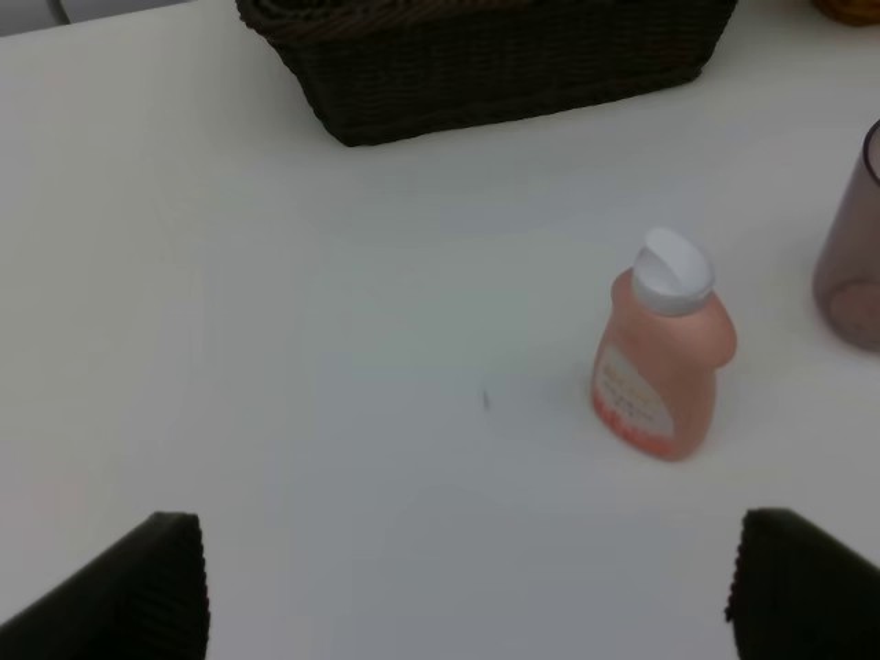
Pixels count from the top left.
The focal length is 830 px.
the cup located at (x=853, y=263) → the bottle located at (x=660, y=363) length: 11.2 cm
the bottle located at (x=660, y=363) width: 4.6 cm
